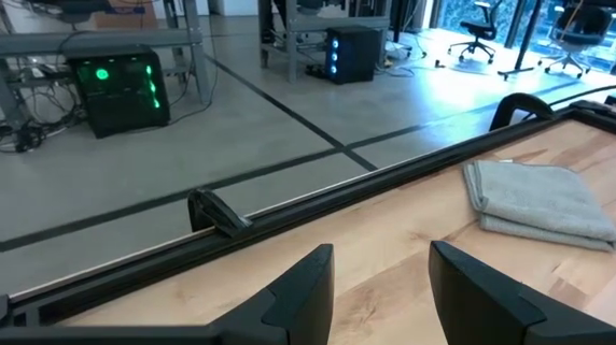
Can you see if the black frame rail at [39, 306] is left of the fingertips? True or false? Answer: True
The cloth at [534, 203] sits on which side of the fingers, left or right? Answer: Right
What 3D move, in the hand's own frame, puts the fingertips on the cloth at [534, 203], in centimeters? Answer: 20.3 cm to the right / 8.8 cm down / 27.6 cm forward
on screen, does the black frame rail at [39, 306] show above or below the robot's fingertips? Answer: Below
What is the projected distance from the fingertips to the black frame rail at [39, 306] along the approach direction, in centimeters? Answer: 10.4 cm
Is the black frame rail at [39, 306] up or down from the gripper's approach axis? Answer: Down
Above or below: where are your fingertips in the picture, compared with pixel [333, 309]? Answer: Above
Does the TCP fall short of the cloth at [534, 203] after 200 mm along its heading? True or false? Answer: True
